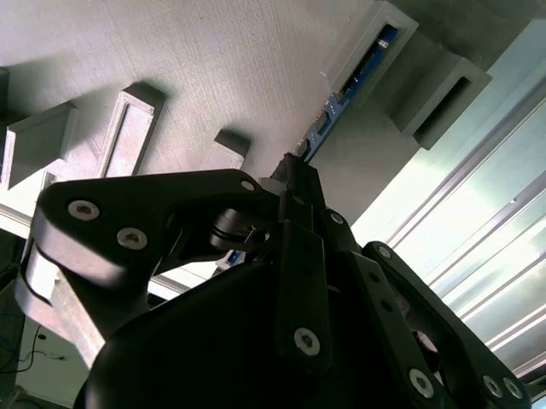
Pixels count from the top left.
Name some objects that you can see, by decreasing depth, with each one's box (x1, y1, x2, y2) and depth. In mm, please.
1. gray rectangular block: [96, 84, 165, 177]; 157 mm
2. gray slotted block: [1, 103, 77, 189]; 153 mm
3. gray slotted block: [323, 1, 419, 105]; 129 mm
4. gray slotted block: [391, 50, 491, 149]; 128 mm

